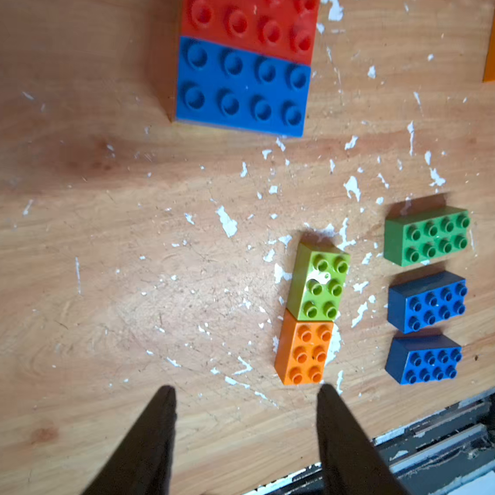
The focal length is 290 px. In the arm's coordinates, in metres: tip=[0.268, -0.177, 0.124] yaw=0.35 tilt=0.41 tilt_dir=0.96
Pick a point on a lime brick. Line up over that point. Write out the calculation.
Lime brick: pixel (319, 282)
Where the gripper would land: (191, 277)
Gap right in the picture: about 0.084 m
Gap up in the picture: about -0.006 m
Picture right, in the arm's axes = (cos(yaw), sin(yaw)) = (cos(0.35), sin(0.35)) = (0.939, 0.343)
Picture up, in the arm's axes = (-sin(yaw), cos(yaw)) = (-0.343, 0.939)
Move = gap right * picture right + gap up * picture up = 0.084 * (0.939, 0.343) + (-0.006) * (-0.343, 0.939) = (0.081, 0.023) m
Target = tip + move = (0.268, -0.177) + (0.081, 0.023) = (0.349, -0.154) m
Distance to move = sqrt(0.081^2 + 0.023^2) = 0.084 m
Lined up before moving (within 0.02 m)? 0.084 >= 0.02, so no
